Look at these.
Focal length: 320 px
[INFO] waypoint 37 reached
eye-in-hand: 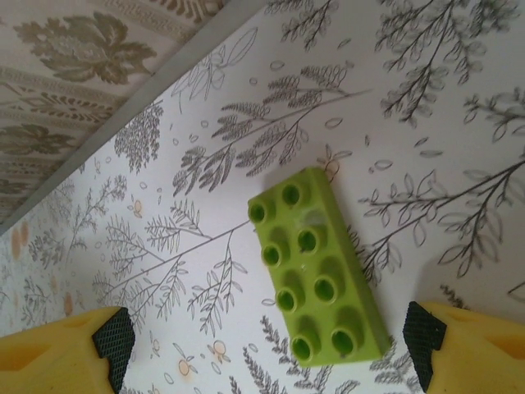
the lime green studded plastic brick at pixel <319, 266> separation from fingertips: 2.4 cm
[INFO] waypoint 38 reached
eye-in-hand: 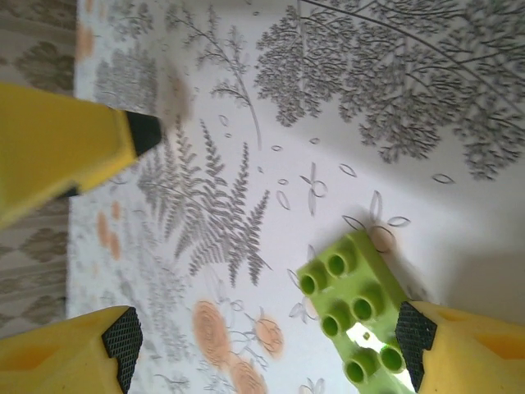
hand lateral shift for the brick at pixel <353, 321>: 3.0 cm right
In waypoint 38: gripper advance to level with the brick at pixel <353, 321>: 1.3 cm
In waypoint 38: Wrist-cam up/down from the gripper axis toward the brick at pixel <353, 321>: down
